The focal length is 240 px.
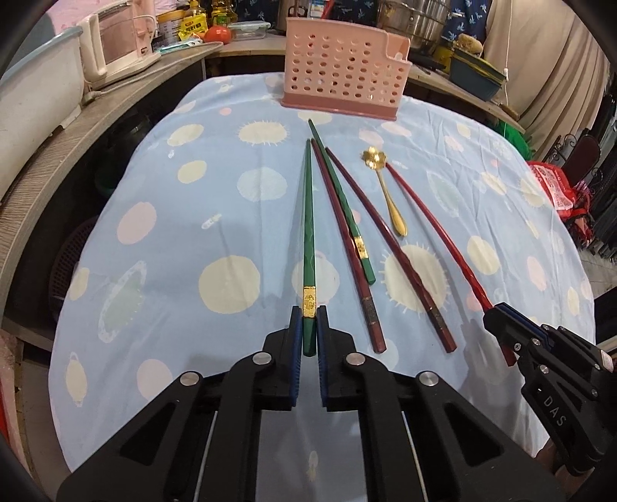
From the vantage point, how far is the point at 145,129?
16.47 inches

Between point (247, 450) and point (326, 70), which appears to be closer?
point (247, 450)

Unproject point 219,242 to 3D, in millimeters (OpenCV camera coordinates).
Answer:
(-71, -7, 179)

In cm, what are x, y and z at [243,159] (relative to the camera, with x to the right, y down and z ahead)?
(-7.0, -9.7, 23.4)

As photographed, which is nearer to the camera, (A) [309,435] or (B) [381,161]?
(A) [309,435]

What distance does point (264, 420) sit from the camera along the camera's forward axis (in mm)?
114

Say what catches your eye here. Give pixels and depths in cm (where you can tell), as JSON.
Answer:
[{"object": "pink appliance", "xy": [119, 42]}, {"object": "gold flower-bowl spoon", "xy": [385, 192], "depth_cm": 22.5}, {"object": "pink perforated basket", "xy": [343, 73], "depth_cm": 26.4}, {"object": "green chopstick", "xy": [307, 231], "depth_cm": 17.5}]

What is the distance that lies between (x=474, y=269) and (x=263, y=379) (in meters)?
0.211

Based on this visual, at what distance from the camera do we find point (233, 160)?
0.232 metres

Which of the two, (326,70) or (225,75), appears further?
(225,75)

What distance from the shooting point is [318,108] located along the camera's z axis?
0.309 metres

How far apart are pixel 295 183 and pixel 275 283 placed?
0.340 ft

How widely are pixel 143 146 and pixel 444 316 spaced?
40.3 cm

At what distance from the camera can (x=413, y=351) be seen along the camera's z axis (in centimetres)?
14.6

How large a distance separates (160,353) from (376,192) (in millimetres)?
231

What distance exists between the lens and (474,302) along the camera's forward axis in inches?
6.66

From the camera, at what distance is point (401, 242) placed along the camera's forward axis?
0.195 metres

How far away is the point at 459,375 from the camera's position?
13.5 cm
